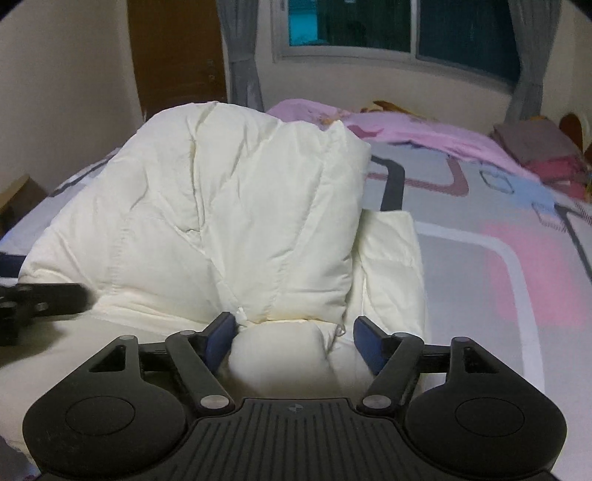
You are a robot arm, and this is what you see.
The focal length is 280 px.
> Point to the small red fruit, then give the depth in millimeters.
Small red fruit not found.
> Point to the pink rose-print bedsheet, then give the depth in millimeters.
Not in view.
> From the camera, how far is the spot at pixel <431, 277>? Roughly is fine.
216 mm.
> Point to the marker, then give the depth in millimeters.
No marker in view.
> Report the depth value at the spot at pixel <118, 120>. Roughly is fine.
1777 mm.
> How far away from the viewer does the bedsheet at <499, 259> sit? Roughly is fine.
230 mm.
